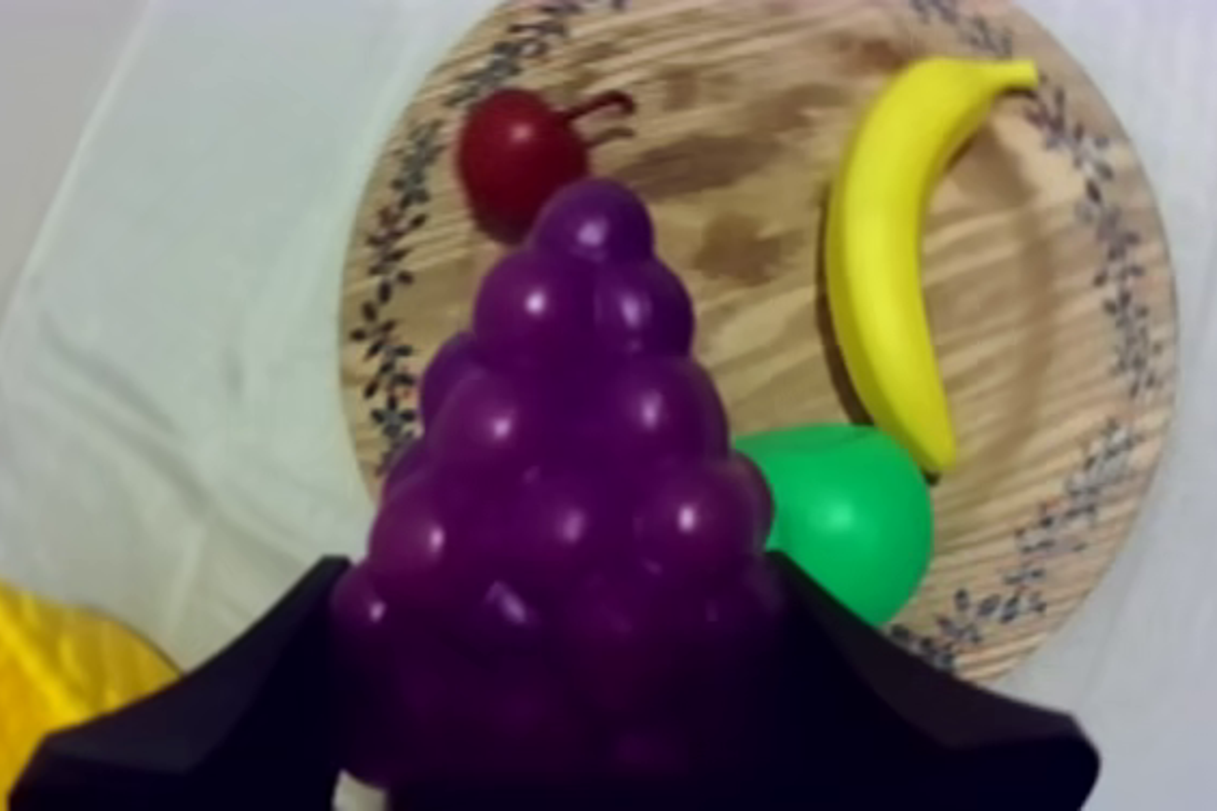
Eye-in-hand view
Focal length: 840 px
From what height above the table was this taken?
~30.1 cm
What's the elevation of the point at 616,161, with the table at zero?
~0.0 cm
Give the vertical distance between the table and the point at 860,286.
~3.9 cm
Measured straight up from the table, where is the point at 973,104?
~2.6 cm
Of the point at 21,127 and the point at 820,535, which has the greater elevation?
the point at 820,535
